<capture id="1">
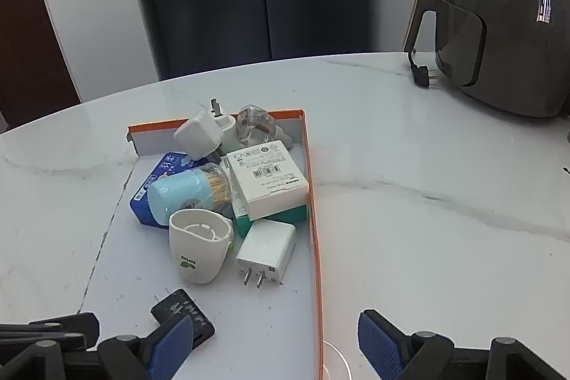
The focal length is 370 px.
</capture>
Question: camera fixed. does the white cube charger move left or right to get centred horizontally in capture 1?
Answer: right

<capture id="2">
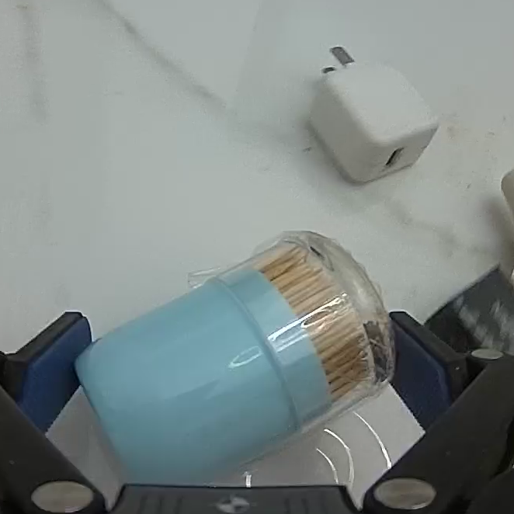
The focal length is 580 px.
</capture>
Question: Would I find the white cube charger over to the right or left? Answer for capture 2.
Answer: right

